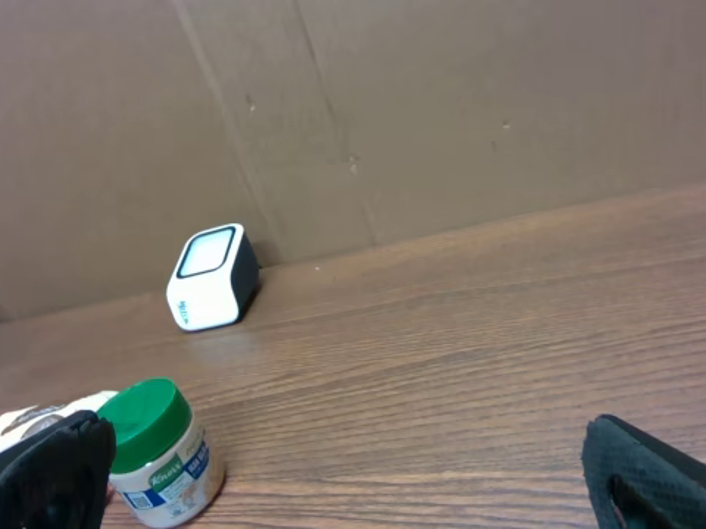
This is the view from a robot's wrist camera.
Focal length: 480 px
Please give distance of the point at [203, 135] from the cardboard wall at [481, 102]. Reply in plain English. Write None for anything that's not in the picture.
It comes to 36.1cm.
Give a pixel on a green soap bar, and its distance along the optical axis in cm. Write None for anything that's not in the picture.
None
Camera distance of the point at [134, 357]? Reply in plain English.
The camera is 58.7cm from the point at [134, 357].
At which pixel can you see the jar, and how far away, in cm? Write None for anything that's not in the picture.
[156, 450], 30.3cm
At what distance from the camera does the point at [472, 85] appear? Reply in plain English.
Estimated at 53.7cm.
